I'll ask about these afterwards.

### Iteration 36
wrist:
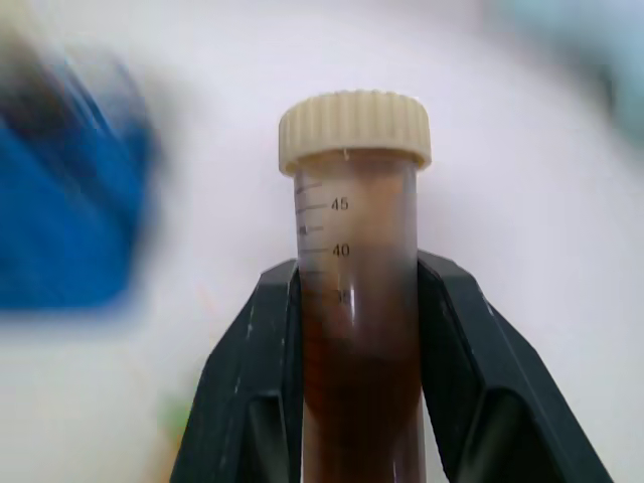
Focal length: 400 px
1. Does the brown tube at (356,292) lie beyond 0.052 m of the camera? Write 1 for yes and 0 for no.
1
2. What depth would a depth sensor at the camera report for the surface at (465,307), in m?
~0.070 m
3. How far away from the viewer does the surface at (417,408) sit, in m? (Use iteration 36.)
~0.085 m

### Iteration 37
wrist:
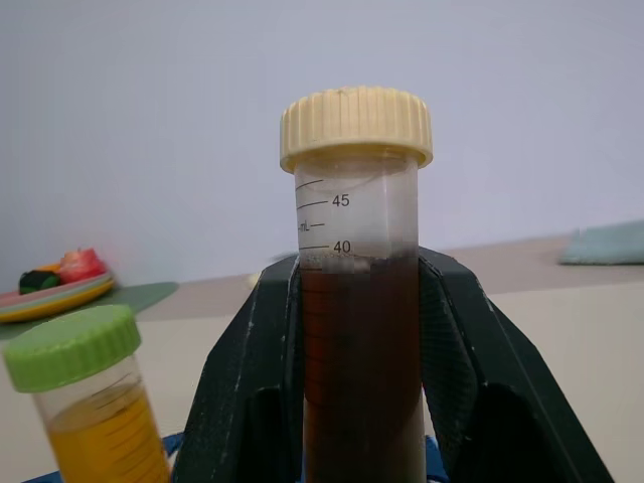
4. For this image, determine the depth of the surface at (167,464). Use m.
~0.130 m
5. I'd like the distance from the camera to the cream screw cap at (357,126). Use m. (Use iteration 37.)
~0.075 m
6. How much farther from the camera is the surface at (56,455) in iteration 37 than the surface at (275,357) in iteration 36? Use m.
0.054 m
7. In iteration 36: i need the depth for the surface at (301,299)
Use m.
~0.085 m
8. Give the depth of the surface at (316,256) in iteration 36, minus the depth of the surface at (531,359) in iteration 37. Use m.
0.021 m
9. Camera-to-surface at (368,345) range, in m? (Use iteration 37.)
~0.078 m
